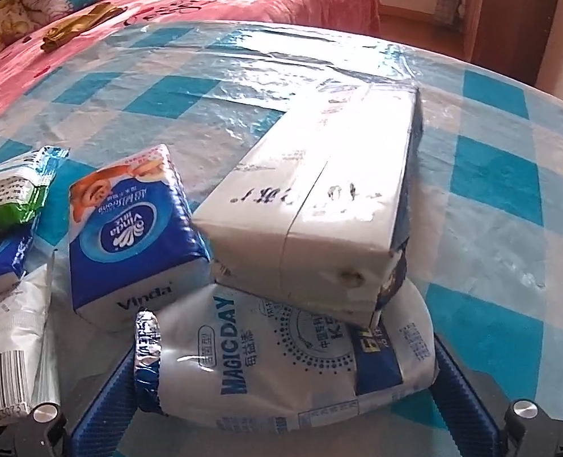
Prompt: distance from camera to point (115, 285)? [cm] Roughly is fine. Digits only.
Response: 11

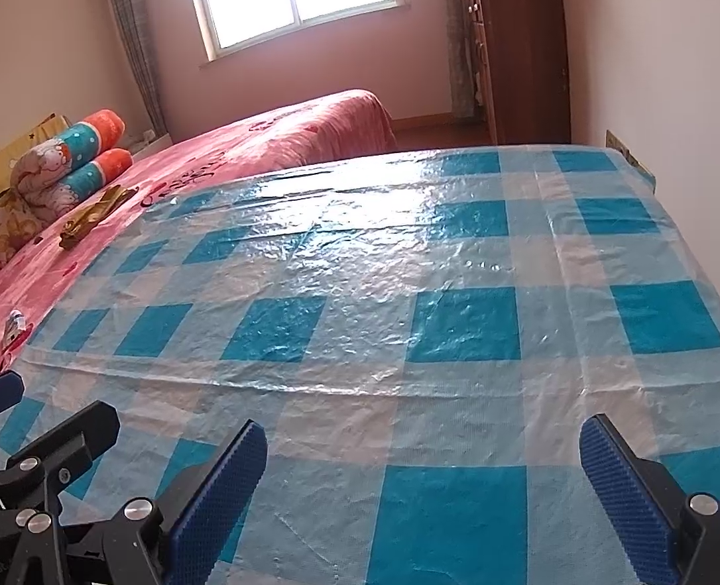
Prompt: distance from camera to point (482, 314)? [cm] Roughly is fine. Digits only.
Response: 21

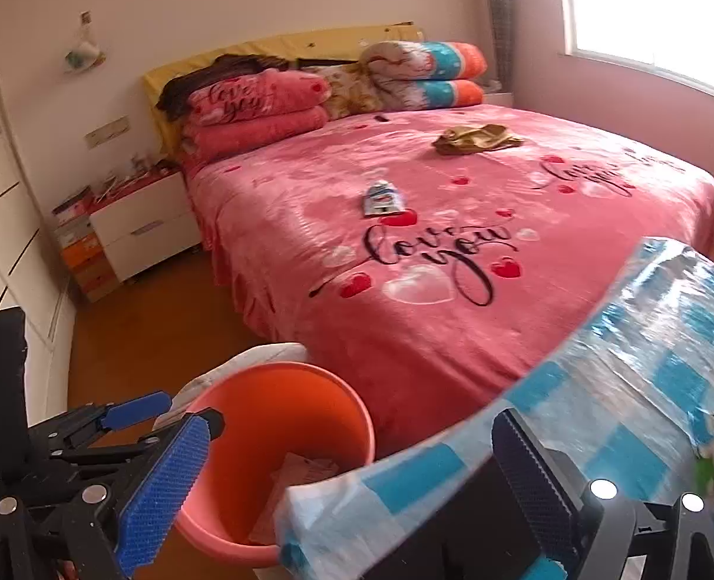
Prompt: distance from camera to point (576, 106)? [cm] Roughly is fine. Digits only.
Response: 215

